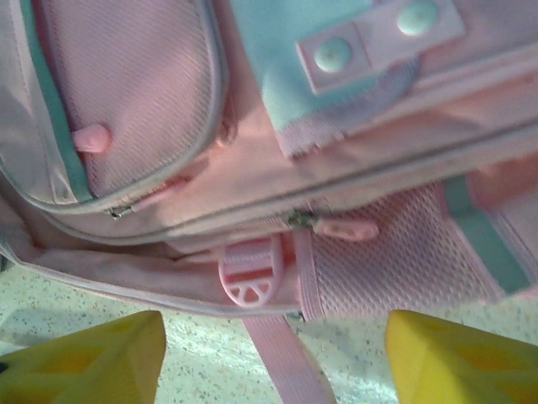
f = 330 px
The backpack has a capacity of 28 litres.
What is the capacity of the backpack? 28 litres
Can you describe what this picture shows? A pink backpack with teal trim, zips and a mesh side pocket lies on a pale speckled surface, with two yellow gripper fingers at the bottom edge.
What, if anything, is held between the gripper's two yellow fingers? nothing
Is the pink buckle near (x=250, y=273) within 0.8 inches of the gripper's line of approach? Nope.
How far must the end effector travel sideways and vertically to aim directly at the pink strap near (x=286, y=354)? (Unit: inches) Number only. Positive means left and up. +0, -4
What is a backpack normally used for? It is used for carrying belongings on your back.
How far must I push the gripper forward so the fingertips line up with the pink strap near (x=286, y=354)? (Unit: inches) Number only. 3
